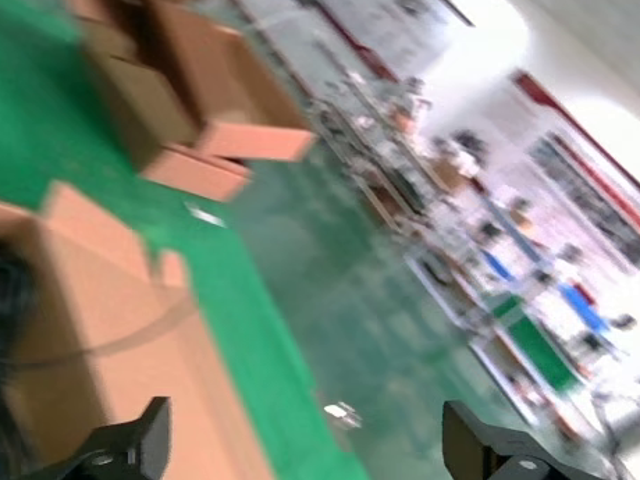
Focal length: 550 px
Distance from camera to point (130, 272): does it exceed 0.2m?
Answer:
yes
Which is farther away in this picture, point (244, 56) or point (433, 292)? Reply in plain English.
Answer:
That would be point (433, 292).
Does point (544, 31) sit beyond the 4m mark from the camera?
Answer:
yes
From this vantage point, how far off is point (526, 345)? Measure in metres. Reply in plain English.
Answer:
Roughly 4.69m from the viewpoint.
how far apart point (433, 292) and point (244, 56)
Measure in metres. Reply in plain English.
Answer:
The distance is about 4.59m.
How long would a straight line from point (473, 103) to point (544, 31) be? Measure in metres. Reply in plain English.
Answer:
Looks like 1.03m.
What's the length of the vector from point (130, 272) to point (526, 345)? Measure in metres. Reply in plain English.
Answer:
Roughly 4.72m in a straight line.
